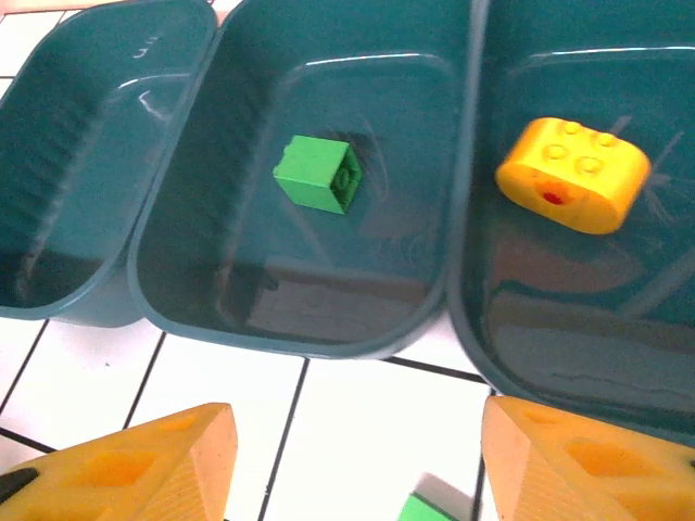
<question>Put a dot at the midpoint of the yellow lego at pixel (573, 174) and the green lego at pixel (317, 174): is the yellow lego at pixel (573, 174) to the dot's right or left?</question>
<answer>right</answer>
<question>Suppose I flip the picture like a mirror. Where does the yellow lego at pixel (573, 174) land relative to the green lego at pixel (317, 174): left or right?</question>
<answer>left</answer>
